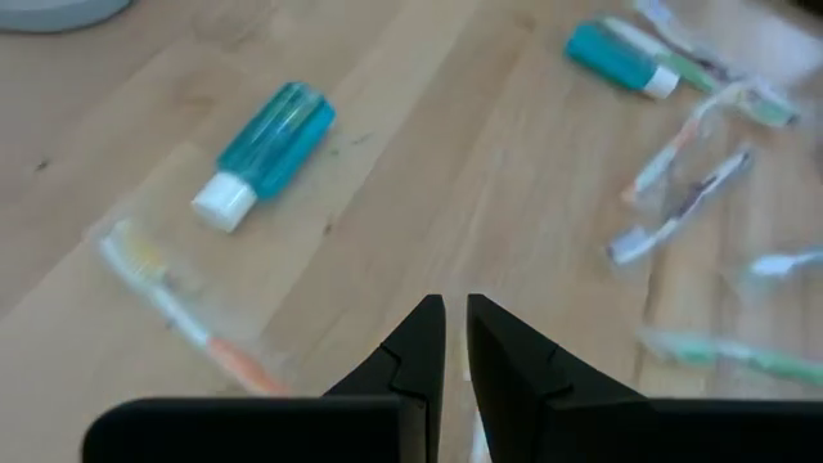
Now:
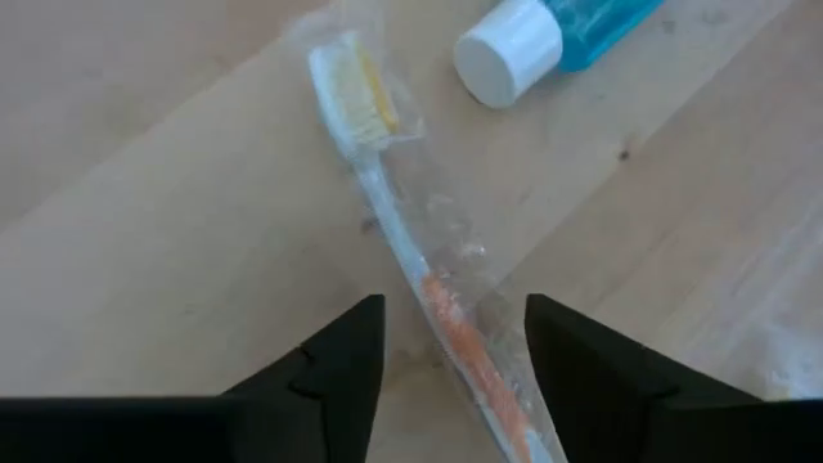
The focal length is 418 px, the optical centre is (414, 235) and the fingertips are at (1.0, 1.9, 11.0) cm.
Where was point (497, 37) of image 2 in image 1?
[209, 201]
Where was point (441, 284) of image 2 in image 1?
[225, 344]
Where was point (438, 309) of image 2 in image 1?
[228, 360]
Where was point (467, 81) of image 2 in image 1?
[207, 222]
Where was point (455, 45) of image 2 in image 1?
[191, 210]
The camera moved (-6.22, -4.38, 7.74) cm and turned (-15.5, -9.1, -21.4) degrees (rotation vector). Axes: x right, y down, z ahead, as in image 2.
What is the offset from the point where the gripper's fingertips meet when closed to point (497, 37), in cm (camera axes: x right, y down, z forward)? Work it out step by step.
Match in image 1: (209, 201)
Lens distortion: small
Without the rotation = (209, 201) rotated by (15.5, 9.1, 21.4) degrees = (320, 26)
Disparity in x = 320 - 497 = -177 px
Pixels from centre = 320 - 414 = -94 px
Depth = (focal length * move right - pixels from centre * move ahead) / disparity = (418 * (-6.22) - (-94) * 7.74) / (-177) = (-2599.96 - (-727.56)) / (-177) = -1872.4 / (-177) = 10.6 cm
Right of the camera = (x - centre x) * depth / focal length = (497 - 414) * 10.6 / 418 = 2.1 cm
Down from the camera = (y - centre y) * depth / focal length = (37 - 235) * 10.6 / 418 = -5.0 cm
From the fingertips = (right, down, depth) - fingertips = (2.1, -5.0, 10.6) - (1.0, 1.9, 11.0) = (1.1, -6.9, -0.4) cm
Between the fingers? no
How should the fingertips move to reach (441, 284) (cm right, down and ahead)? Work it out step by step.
Match in image 1: (225, 344)
Lens distortion: small
Without the rotation = (225, 344) rotated by (15.5, 9.1, 21.4) degrees = (297, 169)
Disparity in x = 297 - 441 = -144 px
Pixels from centre = 297 - 414 = -117 px
Depth = (focal length * move right - pixels from centre * move ahead) / disparity = (418 * (-6.22) - (-117) * 7.74) / (-144) = (-2599.96 - (-905.58)) / (-144) = -1694.38 / (-144) = 11.8 cm
Right of the camera = (x - centre x) * depth / focal length = (441 - 414) * 11.8 / 418 = 0.8 cm
Down from the camera = (y - centre y) * depth / focal length = (284 - 235) * 11.8 / 418 = 1.4 cm
From the fingertips = (right, down, depth) - fingertips = (0.8, 1.4, 11.8) - (1.0, 1.9, 11.0) = (-0.2, -0.5, 0.8) cm
Between the fingers? maybe
